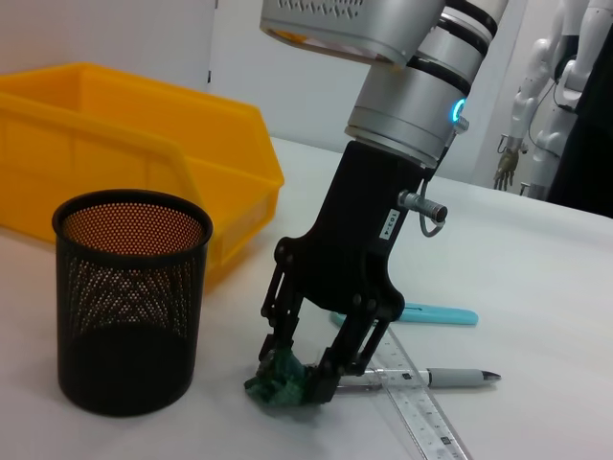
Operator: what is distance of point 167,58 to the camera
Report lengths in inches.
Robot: Approximately 29 inches.
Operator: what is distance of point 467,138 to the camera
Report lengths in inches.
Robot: Approximately 32 inches.
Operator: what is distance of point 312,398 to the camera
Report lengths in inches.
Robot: Approximately 13 inches.
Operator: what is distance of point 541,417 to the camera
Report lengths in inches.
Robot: Approximately 15 inches.
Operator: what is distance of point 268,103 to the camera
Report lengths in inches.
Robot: Approximately 34 inches.
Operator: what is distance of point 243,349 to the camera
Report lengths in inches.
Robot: Approximately 16 inches.
